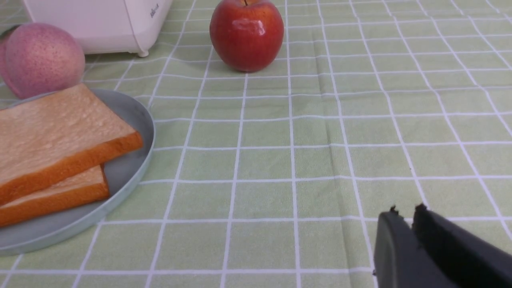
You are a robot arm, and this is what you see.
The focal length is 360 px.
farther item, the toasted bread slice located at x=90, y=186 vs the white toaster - The white toaster.
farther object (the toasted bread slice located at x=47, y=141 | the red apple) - The red apple.
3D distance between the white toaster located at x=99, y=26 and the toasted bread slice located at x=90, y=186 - 222 millimeters.
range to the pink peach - 349 millimeters.
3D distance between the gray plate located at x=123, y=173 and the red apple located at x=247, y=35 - 184 millimeters.
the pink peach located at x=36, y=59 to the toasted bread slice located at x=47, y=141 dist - 117 millimeters.
